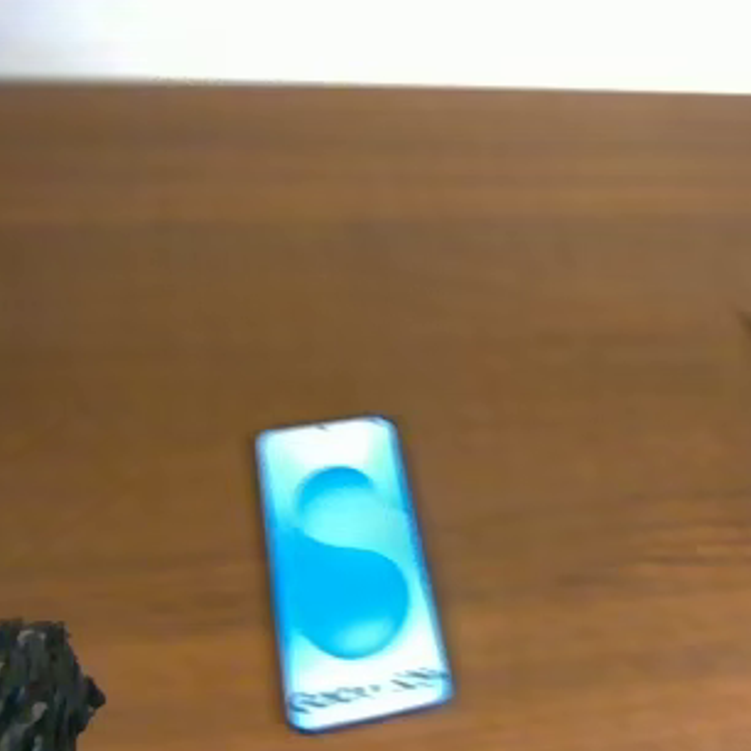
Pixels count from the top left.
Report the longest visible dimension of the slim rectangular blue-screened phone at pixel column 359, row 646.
0.154 m
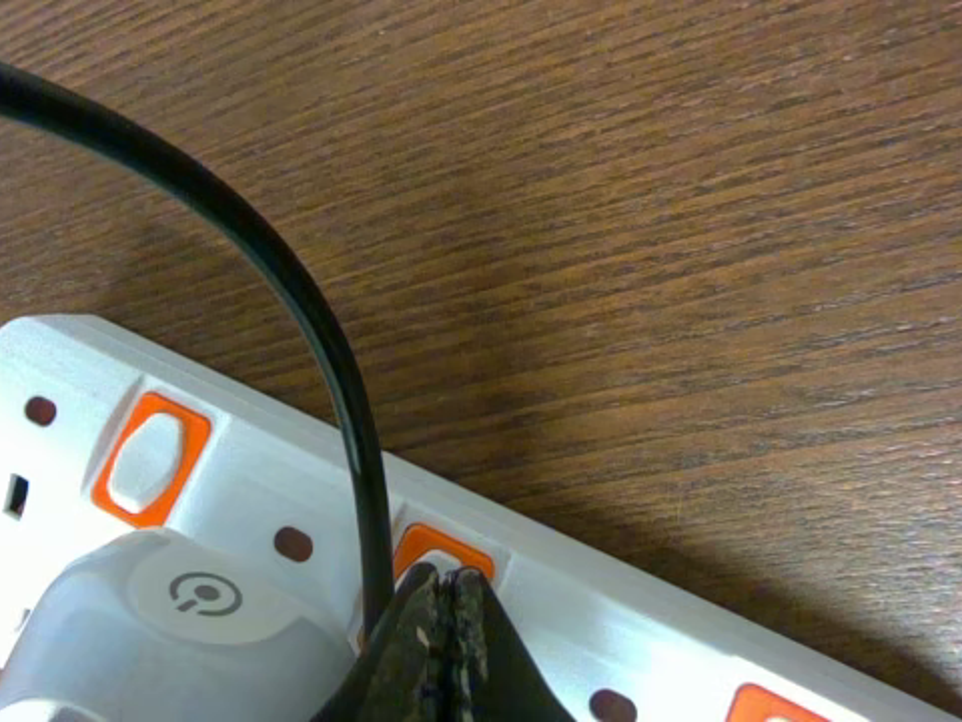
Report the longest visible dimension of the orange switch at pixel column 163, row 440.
0.021 m
